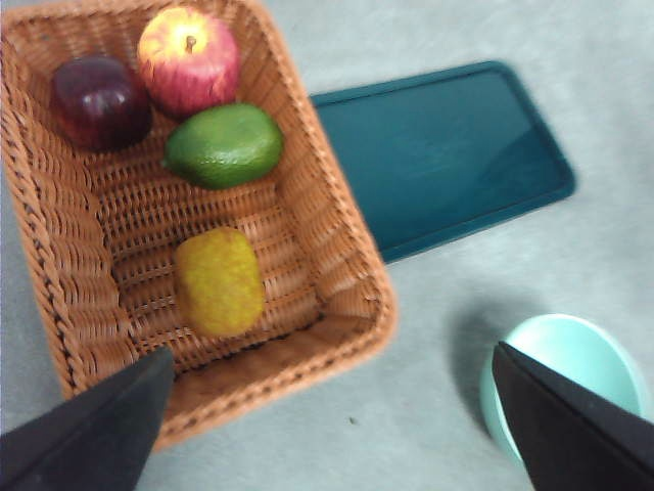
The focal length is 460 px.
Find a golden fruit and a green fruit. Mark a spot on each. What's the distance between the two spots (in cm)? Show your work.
Golden fruit: pixel (220, 281), depth ≈ 28.6 cm
Green fruit: pixel (226, 145), depth ≈ 31.6 cm
Gap across the image ≈ 9.0 cm
Depth gap = 31.6 − 28.6 = 3.0 cm
Straight-line distance = √(gap across the image² + depth gap²) = √(9.0² + 3.0²) = 9.5 cm
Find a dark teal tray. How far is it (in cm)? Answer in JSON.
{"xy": [440, 154], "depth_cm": 43.5}
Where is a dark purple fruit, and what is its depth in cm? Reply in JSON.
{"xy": [101, 101], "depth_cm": 29.8}
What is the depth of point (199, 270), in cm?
28.5
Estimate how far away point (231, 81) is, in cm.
33.1
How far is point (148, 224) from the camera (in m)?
0.334
